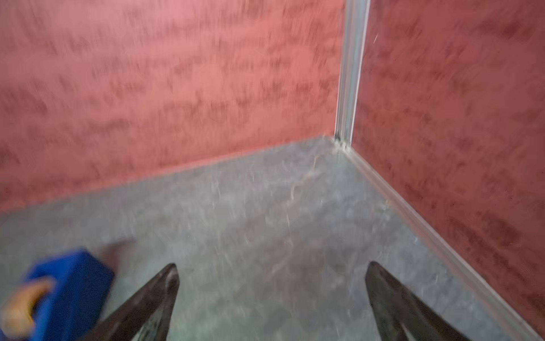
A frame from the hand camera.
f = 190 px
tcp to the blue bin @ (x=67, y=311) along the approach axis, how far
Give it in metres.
about 0.054 m
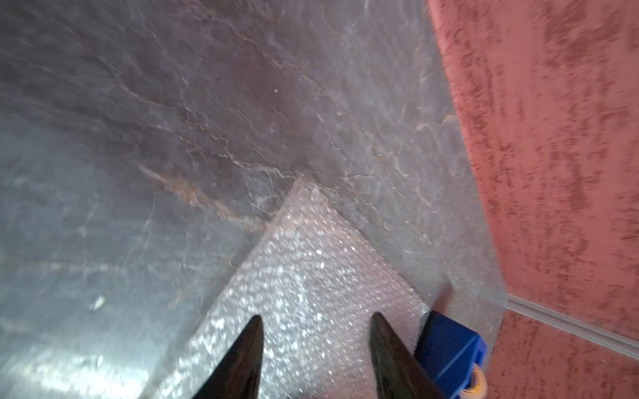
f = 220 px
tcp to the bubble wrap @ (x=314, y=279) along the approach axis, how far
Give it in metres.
about 0.084 m
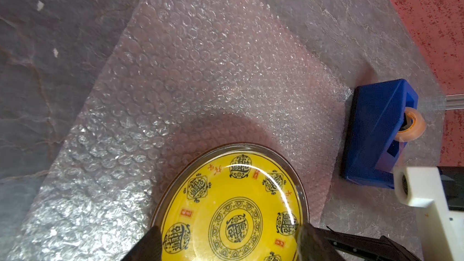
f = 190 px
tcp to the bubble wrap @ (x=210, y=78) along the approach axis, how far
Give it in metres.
about 0.126 m
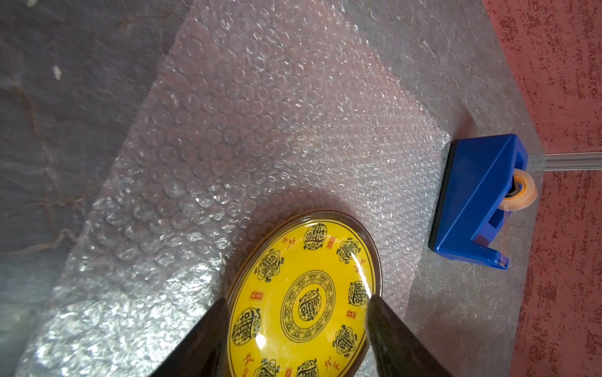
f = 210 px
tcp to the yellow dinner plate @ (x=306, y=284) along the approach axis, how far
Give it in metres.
about 0.059 m
